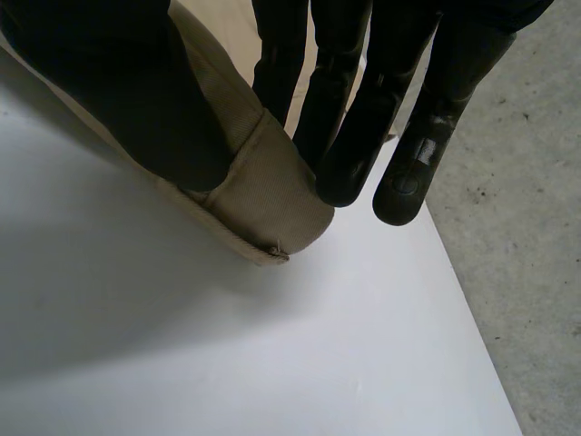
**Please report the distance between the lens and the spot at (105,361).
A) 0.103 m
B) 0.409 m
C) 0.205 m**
A

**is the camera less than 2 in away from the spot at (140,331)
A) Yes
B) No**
B

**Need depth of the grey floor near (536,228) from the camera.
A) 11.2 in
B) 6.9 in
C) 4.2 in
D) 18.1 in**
D

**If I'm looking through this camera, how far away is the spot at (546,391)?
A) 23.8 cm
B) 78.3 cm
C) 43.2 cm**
C

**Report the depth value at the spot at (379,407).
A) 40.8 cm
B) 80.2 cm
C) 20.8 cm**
C

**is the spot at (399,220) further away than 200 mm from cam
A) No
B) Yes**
A

